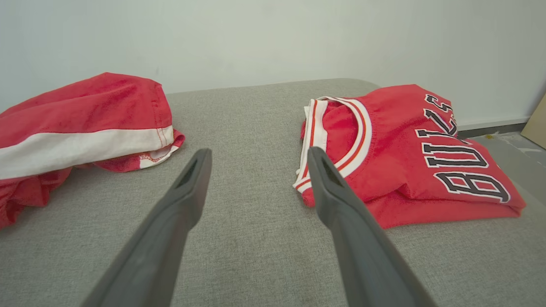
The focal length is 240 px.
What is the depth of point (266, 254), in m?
0.19
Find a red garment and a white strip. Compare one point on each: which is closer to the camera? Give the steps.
Red garment: pixel (426, 177), depth ≈ 22.8 cm
White strip: pixel (52, 151), depth ≈ 20.7 cm
Depths: 20.7 < 22.8
Closer to the camera: white strip
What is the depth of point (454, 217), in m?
0.21
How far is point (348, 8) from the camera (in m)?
0.58
